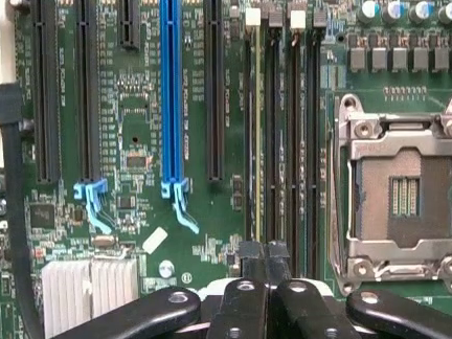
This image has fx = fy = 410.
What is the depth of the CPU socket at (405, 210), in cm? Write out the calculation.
True span ~ 8.4 cm
Edges: (405, 114), (405, 279)
Span in the image = 279 - 114 = 165 px
Depth = focal length * true span / span in the image = 410 * 8.4 / 165 = 20.9 cm
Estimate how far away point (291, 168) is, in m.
0.207
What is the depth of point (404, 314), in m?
0.092
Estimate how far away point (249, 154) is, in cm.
20.6
